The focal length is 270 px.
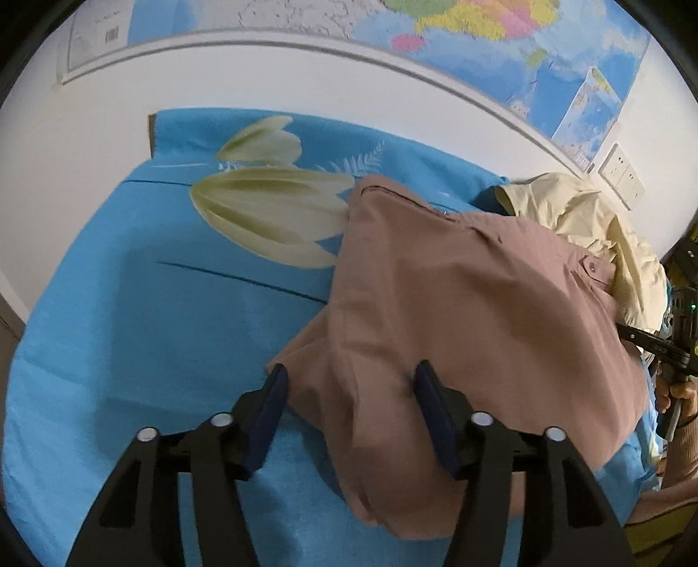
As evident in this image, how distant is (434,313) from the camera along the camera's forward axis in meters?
0.138

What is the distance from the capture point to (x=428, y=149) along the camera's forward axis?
0.314 metres

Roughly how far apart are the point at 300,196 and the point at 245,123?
0.146 m

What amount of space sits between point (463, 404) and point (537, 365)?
2.93 inches

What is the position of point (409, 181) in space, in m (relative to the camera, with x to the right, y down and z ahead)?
(0.080, -0.161, 0.336)

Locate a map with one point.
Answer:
(501, 39)

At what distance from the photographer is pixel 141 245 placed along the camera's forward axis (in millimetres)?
157

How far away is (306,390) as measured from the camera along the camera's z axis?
4.60 inches

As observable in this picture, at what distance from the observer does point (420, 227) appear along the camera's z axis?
17.9 cm

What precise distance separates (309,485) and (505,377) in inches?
4.23

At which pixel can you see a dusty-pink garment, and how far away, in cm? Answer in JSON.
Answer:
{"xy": [458, 305], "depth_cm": 13.9}

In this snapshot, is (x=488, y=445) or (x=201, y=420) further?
(x=201, y=420)

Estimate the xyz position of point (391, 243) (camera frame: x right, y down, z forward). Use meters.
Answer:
(0.026, -0.036, 0.165)

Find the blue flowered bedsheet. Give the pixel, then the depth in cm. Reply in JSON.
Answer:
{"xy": [152, 305], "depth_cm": 13.5}

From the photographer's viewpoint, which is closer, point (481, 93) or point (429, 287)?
point (429, 287)

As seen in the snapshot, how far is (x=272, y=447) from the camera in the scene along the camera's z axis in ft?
0.351

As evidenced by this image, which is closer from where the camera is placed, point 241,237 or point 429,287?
point 429,287

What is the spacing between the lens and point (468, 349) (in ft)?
0.413

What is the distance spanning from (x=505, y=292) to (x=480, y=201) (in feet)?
0.975

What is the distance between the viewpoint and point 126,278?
138mm

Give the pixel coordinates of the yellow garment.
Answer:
[580,217]
